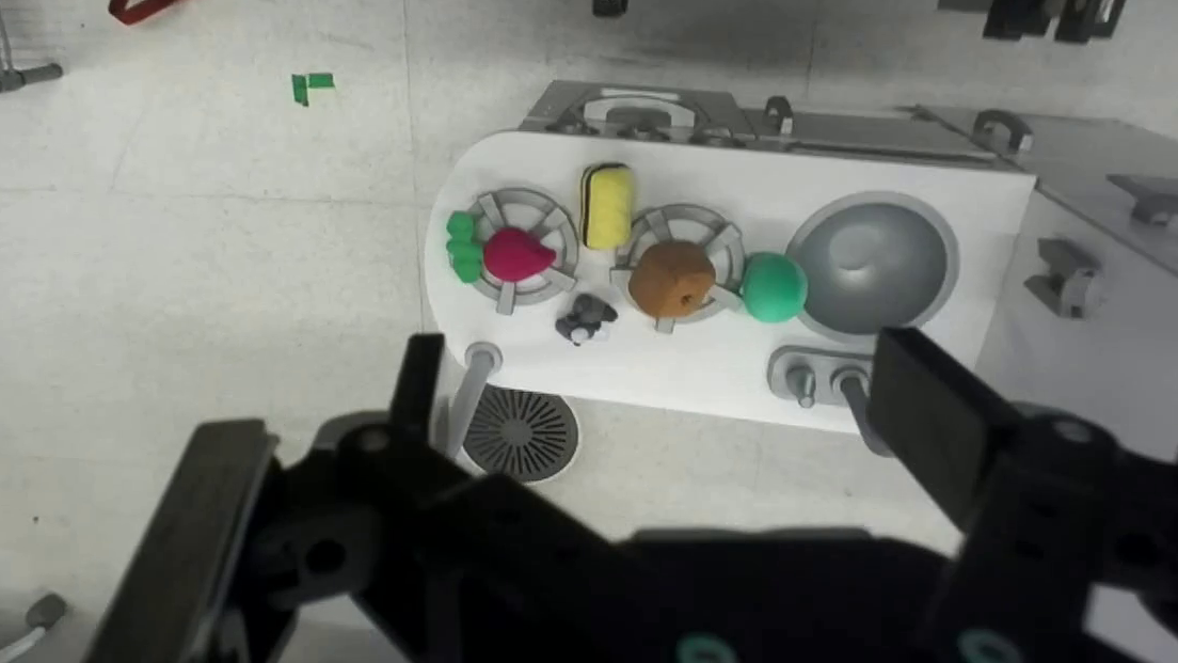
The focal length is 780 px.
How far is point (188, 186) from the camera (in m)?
1.42
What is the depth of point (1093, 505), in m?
0.09
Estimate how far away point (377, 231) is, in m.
1.40
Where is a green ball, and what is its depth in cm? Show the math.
Location: (776, 288)
Endpoints: (765, 323), (782, 254)
Apparent size = sqrt((782 - 765)^2 + (323 - 254)^2) = 71 px
Actual size: about 7.3 cm
Distance = focal length * actual size / apparent size = 780 * 7.3 / 71 = 80.2 cm
